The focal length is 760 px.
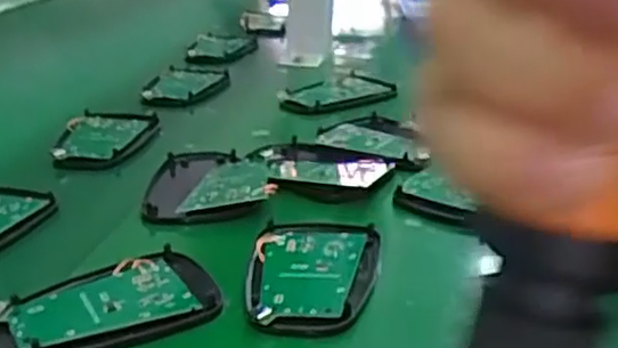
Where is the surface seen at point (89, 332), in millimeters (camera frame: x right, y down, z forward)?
(-94, 68, 322)

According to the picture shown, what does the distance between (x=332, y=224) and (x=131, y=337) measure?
0.132 m

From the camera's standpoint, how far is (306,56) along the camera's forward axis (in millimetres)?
743

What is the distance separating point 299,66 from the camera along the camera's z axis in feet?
2.418

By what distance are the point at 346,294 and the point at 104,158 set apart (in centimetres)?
24.5

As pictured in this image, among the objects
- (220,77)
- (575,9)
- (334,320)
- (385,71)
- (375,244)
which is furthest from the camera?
(385,71)

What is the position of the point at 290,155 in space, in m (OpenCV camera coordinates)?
(-0.013, -0.012, 0.505)

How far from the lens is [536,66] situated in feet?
0.372

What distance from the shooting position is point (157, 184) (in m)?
0.501

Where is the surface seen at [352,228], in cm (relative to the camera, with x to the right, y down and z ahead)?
(2.4, 2.9, 40.6)

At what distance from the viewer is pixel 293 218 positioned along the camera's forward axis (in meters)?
0.415

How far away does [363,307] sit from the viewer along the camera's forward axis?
0.331 meters

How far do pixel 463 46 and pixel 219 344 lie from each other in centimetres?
22.9

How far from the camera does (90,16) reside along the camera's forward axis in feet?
3.478

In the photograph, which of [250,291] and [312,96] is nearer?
[250,291]

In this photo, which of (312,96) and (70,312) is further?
(312,96)

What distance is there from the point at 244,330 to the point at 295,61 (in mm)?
453

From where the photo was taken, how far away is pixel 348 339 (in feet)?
1.034

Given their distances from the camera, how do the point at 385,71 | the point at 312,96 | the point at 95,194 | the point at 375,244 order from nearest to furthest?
the point at 375,244
the point at 95,194
the point at 312,96
the point at 385,71

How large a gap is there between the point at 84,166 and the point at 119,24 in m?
0.623

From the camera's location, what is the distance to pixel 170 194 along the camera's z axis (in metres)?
0.500

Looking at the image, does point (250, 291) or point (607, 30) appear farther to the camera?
point (250, 291)

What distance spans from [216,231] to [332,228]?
68 mm
